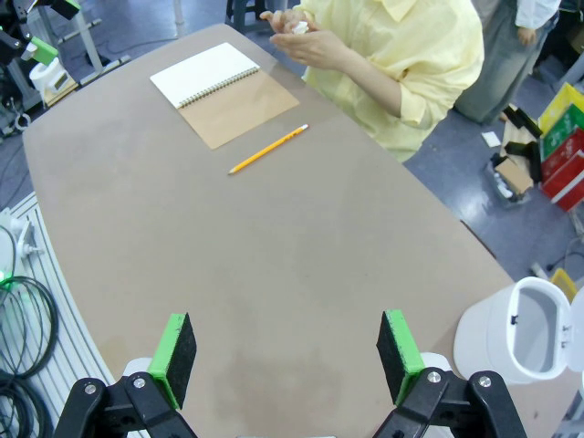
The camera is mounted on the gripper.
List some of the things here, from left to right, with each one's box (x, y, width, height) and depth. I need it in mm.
- spiral notebook: [151, 43, 148, 106], 636 mm
- white trash bin: [454, 277, 130, 107], 406 mm
- brown cardboard box: [495, 157, 39, 37], 1602 mm
- red box: [541, 128, 43, 54], 1674 mm
- green box: [541, 104, 43, 58], 1754 mm
- red box: [542, 150, 42, 61], 1609 mm
- yellow box: [550, 268, 28, 35], 1272 mm

